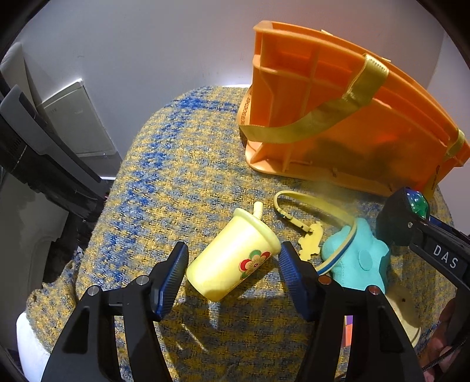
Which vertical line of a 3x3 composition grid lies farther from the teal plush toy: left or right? Left.
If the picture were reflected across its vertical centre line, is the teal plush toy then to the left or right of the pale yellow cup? Left.
